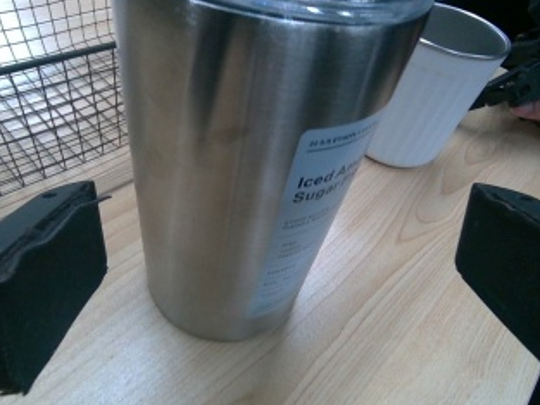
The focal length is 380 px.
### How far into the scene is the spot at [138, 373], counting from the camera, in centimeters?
17.5 centimeters from the camera.

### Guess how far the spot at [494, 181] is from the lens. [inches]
Depth: 12.4 inches.

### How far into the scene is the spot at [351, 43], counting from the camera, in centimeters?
It's about 8.3 centimeters away.

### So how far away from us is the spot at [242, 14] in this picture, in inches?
3.0 inches, roughly.

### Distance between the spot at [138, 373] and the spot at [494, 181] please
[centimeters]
Roughly 30.2 centimeters in a straight line.

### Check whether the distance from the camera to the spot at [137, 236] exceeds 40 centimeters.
no

